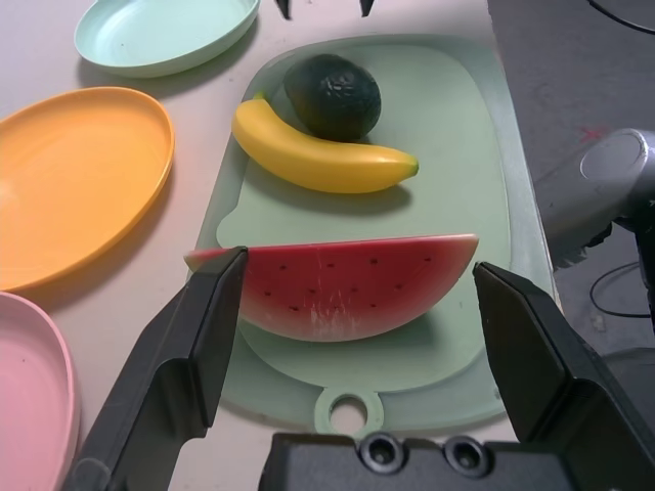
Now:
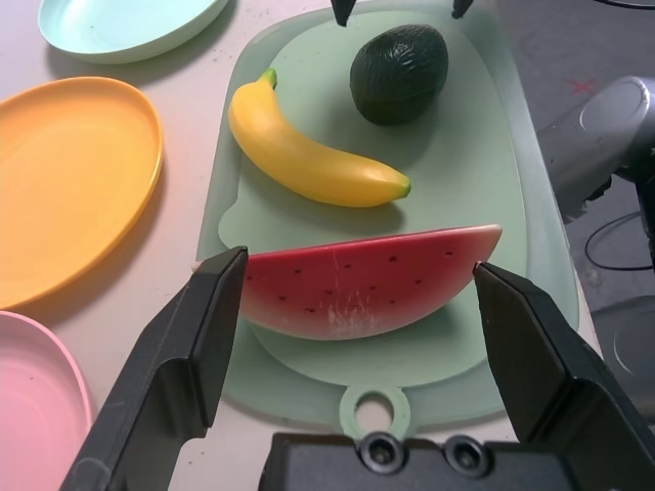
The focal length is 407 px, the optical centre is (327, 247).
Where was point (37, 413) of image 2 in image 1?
[23, 394]
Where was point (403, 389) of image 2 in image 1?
[379, 394]
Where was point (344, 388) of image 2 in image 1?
[321, 389]
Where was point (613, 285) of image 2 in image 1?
[617, 333]
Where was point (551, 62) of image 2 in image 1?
[561, 110]
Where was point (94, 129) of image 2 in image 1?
[112, 134]
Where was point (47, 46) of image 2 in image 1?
[80, 59]
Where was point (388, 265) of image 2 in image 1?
[369, 267]
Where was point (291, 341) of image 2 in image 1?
[274, 340]
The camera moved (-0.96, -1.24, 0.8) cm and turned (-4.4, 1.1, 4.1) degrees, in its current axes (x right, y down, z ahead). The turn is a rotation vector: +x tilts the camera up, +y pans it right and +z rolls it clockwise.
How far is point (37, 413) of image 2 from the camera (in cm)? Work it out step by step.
Same point in image 1: (23, 394)
Lens distortion: small
Corrected for the turn = (23, 394) rotated by (4.4, -1.1, -4.1) degrees = (29, 383)
Disparity in y = 383 - 413 = -30 px
Pixels from centre = 383 - 247 = 136 px
Depth = (focal length · move down - pixels from centre · move ahead) / disparity = (407 · (-1.24) - 136 · 0.8) / (-30) = (-504.68 - 108.8) / (-30) = -613.48 / (-30) = 20.4 cm
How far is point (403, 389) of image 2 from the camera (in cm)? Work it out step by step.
Same point in image 1: (379, 394)
Lens distortion: small
Corrected for the turn = (379, 394) rotated by (4.4, -1.1, -4.1) degrees = (379, 356)
Disparity in y = 356 - 389 = -33 px
Pixels from centre = 356 - 247 = 109 px
Depth = (focal length · move down - pixels from centre · move ahead) / disparity = (407 · (-1.24) - 109 · 0.8) / (-33) = (-504.68 - 87.2) / (-33) = -591.88 / (-33) = 17.9 cm
